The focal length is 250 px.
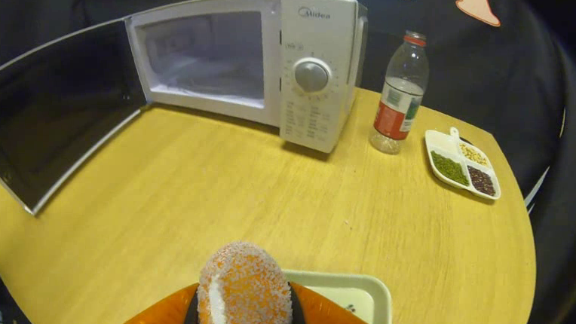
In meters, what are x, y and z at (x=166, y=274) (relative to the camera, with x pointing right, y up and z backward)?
(-0.117, -0.125, -0.191)

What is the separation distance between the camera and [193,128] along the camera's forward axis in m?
0.39

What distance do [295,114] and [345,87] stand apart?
0.253 feet

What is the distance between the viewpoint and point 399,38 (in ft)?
1.81

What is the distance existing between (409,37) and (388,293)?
0.34 m

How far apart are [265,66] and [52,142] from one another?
0.35m

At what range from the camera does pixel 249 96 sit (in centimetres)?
39.0

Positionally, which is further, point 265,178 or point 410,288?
point 265,178

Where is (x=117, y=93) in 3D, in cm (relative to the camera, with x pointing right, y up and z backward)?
(-31.8, 16.3, -36.6)

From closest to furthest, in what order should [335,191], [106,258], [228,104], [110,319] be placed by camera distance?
[110,319] < [106,258] < [335,191] < [228,104]

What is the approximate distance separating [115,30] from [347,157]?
49.0cm

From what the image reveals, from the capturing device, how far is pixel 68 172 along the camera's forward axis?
27.7cm

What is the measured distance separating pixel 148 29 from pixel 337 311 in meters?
0.51

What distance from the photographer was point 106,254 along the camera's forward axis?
0.634 feet

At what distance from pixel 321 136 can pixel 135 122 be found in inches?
13.90

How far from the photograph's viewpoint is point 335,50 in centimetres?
23.6

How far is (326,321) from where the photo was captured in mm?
89

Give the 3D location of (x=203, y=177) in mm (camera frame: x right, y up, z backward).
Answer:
(-110, -22, -300)

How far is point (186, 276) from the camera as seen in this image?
0.634ft

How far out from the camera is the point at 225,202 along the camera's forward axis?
0.27m

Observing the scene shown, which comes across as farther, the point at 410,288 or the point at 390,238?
the point at 390,238

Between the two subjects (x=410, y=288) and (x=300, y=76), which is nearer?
(x=410, y=288)

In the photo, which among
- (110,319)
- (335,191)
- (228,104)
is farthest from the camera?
(228,104)
